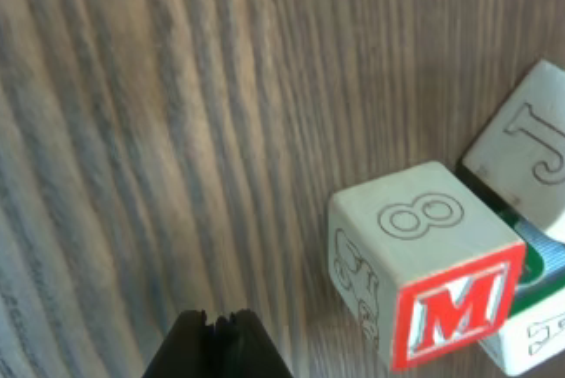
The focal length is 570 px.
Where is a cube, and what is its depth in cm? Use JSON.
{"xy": [425, 253], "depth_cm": 11.3}
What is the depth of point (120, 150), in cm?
10.7
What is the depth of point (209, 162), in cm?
11.5
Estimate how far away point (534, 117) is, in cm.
12.5
